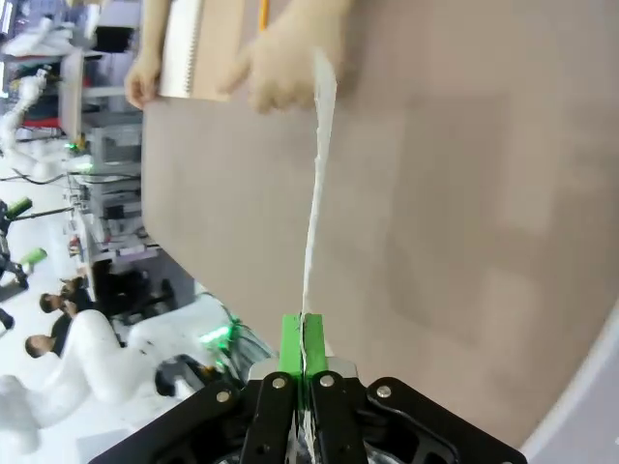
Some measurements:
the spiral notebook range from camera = 0.511 metres
